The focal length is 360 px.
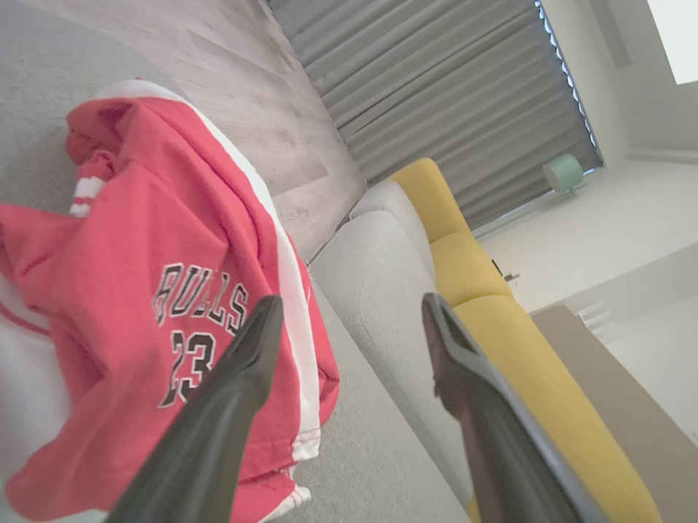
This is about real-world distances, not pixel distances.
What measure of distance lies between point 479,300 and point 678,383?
2.809ft

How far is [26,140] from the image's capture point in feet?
0.612

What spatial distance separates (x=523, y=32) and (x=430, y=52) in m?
0.806

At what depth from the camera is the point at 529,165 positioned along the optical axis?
343.9cm

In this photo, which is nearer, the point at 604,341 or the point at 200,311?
the point at 200,311

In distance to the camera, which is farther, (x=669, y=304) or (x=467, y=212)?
(x=467, y=212)

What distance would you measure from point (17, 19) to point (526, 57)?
383.8 cm

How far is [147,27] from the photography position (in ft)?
3.711

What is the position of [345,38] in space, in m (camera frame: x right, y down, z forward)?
(-0.032, -2.040, 3.308)

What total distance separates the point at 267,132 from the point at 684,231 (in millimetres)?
2189

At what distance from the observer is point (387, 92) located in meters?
3.404

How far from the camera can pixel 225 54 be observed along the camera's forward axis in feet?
5.465

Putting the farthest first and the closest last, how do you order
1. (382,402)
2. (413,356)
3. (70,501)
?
(413,356) → (382,402) → (70,501)

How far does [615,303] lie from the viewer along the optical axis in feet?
5.904

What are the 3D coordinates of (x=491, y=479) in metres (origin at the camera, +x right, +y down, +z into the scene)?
(0.025, 0.039, 0.060)

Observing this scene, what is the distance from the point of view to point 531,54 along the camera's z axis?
316.7 centimetres

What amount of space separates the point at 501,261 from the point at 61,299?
2.836 metres

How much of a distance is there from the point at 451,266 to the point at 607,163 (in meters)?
2.328

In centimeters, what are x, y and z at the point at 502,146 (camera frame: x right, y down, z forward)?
(147.5, -110.2, 342.1)

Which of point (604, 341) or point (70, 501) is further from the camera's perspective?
point (604, 341)

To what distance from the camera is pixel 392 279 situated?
897mm

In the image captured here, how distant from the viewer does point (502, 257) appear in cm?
271.2

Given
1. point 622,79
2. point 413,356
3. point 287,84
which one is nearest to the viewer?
point 413,356
